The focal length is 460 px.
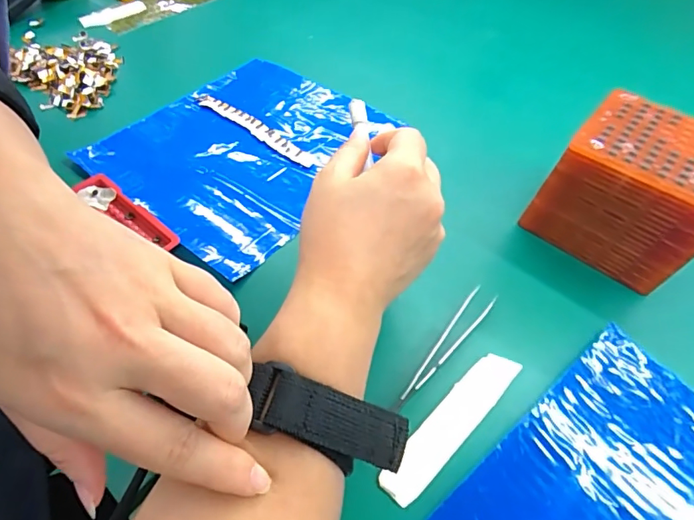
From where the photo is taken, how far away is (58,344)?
0.434ft

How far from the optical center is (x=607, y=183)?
30.4cm

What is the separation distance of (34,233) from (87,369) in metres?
0.049

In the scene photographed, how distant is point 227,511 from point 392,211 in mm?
141

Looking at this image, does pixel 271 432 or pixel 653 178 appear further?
pixel 653 178

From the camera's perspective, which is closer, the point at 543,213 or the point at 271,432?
the point at 271,432

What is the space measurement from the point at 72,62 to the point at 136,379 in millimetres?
412

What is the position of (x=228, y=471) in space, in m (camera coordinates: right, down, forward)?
(-0.042, 0.072, 0.163)

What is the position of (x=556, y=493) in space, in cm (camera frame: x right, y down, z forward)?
(9.6, 10.9, 25.3)

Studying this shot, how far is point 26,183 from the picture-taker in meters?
0.147

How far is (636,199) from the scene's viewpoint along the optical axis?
301 millimetres

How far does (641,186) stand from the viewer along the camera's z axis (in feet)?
0.969

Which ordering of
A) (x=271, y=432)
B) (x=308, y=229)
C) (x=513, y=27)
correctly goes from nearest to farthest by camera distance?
(x=271, y=432) → (x=308, y=229) → (x=513, y=27)

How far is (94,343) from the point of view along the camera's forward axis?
136mm

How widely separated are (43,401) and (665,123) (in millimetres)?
375

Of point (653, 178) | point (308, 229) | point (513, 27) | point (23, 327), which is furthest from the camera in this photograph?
point (513, 27)

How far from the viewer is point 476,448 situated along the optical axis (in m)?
0.258

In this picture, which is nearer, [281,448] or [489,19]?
[281,448]

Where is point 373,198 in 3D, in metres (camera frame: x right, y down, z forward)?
(0.011, -0.030, 0.225)

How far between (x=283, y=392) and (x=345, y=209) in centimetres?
8.8

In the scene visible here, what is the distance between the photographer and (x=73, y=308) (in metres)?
0.137

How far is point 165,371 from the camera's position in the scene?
145 mm

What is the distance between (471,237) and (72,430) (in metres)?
0.281
